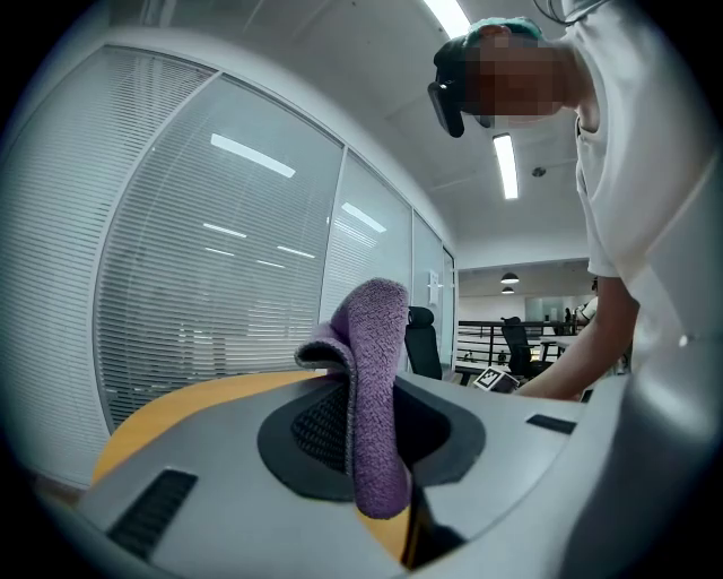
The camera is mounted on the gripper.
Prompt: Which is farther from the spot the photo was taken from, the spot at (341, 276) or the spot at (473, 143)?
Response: The spot at (473, 143).

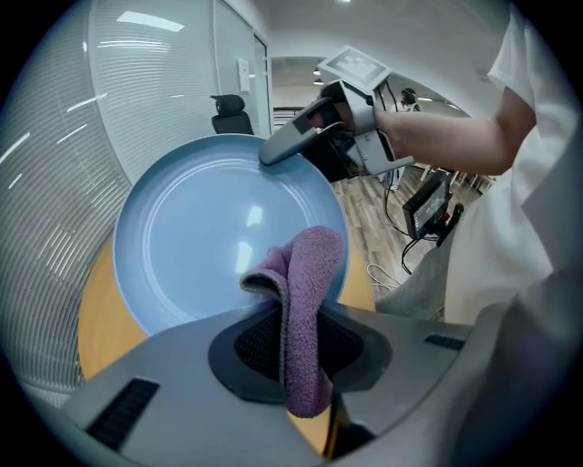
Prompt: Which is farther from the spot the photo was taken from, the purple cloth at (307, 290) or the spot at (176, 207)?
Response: The spot at (176, 207).

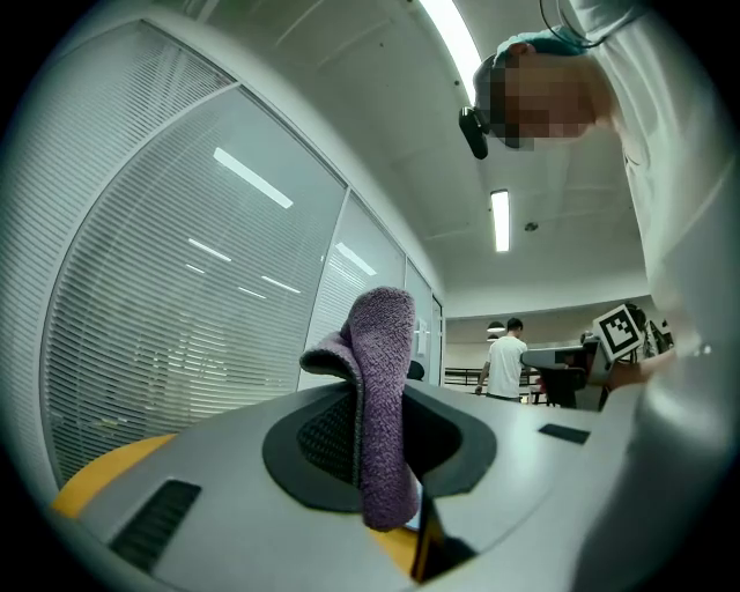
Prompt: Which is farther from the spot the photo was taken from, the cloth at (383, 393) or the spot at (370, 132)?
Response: The spot at (370, 132).

